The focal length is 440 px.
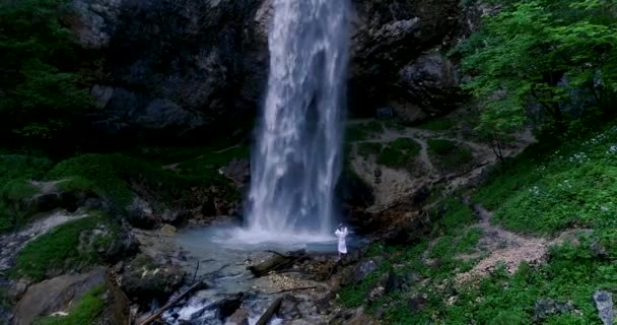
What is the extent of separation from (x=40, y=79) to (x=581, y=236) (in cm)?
1955

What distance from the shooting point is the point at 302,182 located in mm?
24500

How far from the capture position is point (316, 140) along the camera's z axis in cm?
2577

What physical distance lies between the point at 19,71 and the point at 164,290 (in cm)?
1262

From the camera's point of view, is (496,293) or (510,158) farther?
(510,158)

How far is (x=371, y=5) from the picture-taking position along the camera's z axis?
26.2 m

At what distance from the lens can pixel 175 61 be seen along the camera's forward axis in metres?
26.5

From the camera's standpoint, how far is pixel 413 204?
22391 mm

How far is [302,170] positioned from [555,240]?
1693 cm

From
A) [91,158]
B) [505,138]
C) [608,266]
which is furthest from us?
[505,138]

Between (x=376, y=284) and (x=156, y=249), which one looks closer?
(x=376, y=284)

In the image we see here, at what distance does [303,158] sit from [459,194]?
1017 cm

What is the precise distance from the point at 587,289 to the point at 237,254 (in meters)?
12.0

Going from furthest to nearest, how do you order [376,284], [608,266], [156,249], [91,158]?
[91,158] > [156,249] > [376,284] > [608,266]

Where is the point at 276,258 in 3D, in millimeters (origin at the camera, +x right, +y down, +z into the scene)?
(-1062, 3186, 14672)

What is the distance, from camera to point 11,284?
1189 cm

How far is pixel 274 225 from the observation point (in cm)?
2258

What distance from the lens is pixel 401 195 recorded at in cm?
2461

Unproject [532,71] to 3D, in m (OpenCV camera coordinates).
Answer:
(6.50, -2.64, 12.82)

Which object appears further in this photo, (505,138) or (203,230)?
(505,138)

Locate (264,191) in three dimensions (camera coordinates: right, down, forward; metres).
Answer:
(-2.43, 1.60, 24.36)

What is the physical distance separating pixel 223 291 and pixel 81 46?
59.0 ft

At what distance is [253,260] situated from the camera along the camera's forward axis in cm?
1557
